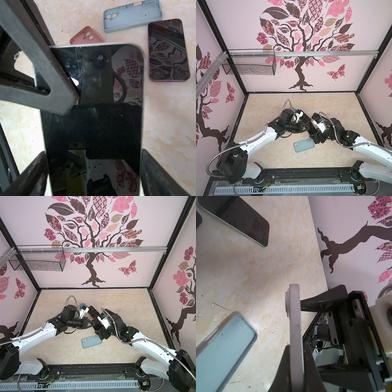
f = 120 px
From the fingertips, how would one move along the gripper's axes to arrive at the pink case @ x=86, y=36?
It needs 0.015 m to the left, 0.060 m up and 0.304 m forward.
What two moves in the plane at right angles to the fingers would put the TCP in line with the dark-screened phone @ x=94, y=126?
Jog 0.002 m to the right and 0.029 m up.
The dark-screened phone @ x=94, y=126 is how far from the camera?
0.083 m.
